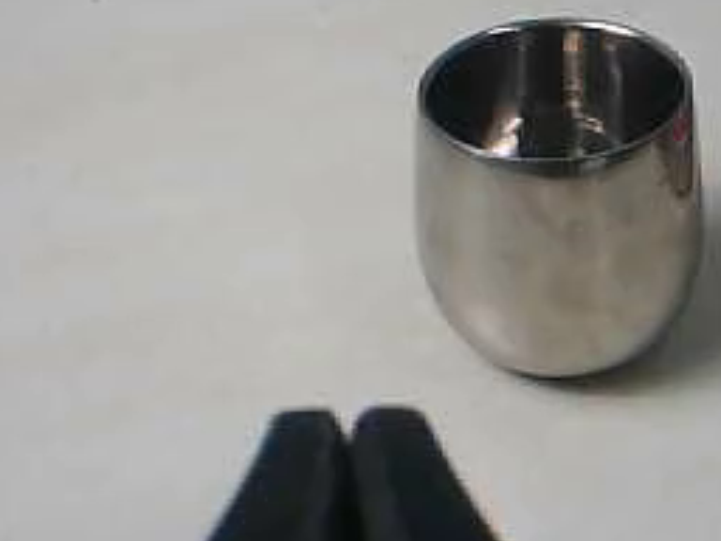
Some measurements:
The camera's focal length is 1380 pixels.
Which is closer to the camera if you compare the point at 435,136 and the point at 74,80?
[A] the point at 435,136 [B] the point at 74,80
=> [A]
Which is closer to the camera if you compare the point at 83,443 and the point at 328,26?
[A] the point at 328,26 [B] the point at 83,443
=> [B]
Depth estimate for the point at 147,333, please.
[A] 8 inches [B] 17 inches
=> [B]
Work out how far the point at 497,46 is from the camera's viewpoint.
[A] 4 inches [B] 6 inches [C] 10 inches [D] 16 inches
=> [D]
